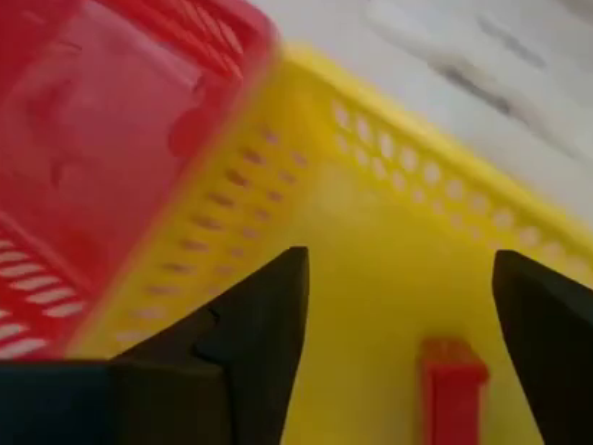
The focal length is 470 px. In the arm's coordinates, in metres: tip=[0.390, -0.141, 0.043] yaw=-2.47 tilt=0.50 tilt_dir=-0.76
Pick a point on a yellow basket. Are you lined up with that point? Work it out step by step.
Yellow basket: pixel (328, 228)
Spot straight below the gripper: (401, 262)
Gap right in the picture ≈ -0.025 m
Gap up in the picture ≈ 0.011 m
Picture right, in the arm's axes = (cos(yaw), sin(yaw)) = (cos(-2.47), sin(-2.47)) = (-0.783, -0.622)
Picture up, in the arm's axes = (-sin(yaw), cos(yaw)) = (0.622, -0.783)
Move = gap right × picture right + gap up × picture up = -0.025 × (-0.783, -0.622) + 0.011 × (0.622, -0.783) = (0.026, 0.007) m
New position = tip + move = (0.390, -0.141) + (0.026, 0.007) = (0.416, -0.134) m
Distance to move = √(0.026² + 0.007²) = 0.027 m
Lined up (within 0.02 m)? 0.027 ≥ 0.02, so no
